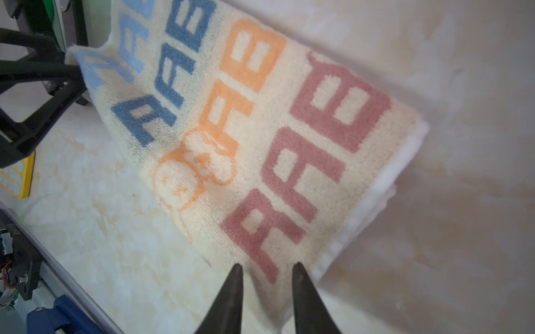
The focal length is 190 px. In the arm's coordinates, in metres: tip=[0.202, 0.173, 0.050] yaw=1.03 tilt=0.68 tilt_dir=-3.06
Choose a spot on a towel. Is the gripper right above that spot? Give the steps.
Towel: pixel (260, 138)
Where the gripper would land: (277, 260)
Error right in the image ≈ -0.008 m
Error up in the image ≈ 0.068 m
Image right, in the arm's axes = (cos(yaw), sin(yaw)) = (cos(1.03), sin(1.03)) = (0.515, 0.857)
Image up, in the arm's axes = (-sin(yaw), cos(yaw)) = (-0.857, 0.515)
Move = error right * image right + error up * image up = -0.008 * (0.515, 0.857) + 0.068 * (-0.857, 0.515) = (-0.062, 0.028) m
Target = tip + move = (0.202, 0.173) + (-0.062, 0.028) = (0.140, 0.201) m
Length of the move = sqrt((-0.062)^2 + 0.028^2) = 0.068 m
Lined up (within 0.02 m)? 0.068 >= 0.02, so no
